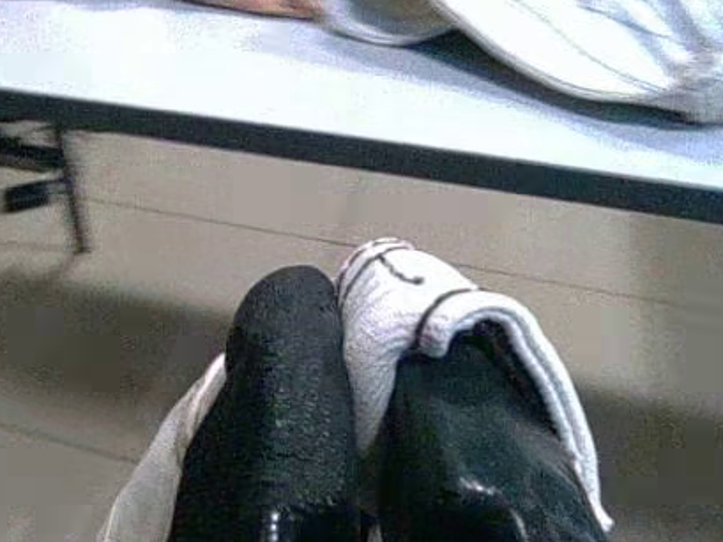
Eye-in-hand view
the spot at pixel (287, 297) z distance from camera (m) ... 0.078
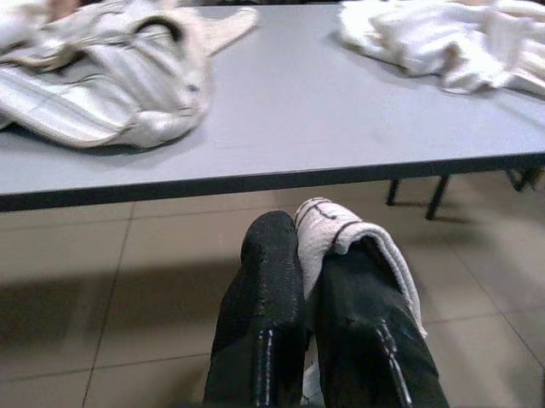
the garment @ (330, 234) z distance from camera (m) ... 0.068
